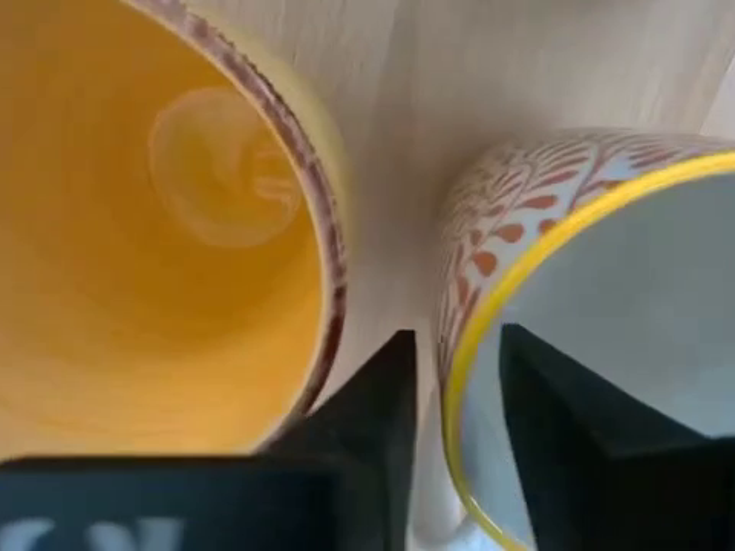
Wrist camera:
sensor-to-orange mug at (x=115, y=230) distance - 6 inches.
camera range to point (x=117, y=283) - 5 inches.
front-most of point (x=403, y=381), point (x=150, y=129) - Point (x=403, y=381).
depth to point (x=359, y=260) - 7 inches.
depth gap point (x=199, y=257) vs point (x=564, y=449) - 4 inches.
viewer distance to point (x=452, y=149) - 6 inches.
Distance (point (x=199, y=257), point (x=564, y=449)) - 5 inches.
dist point (x=359, y=260) to the orange mug at (x=115, y=230) - 3 inches.
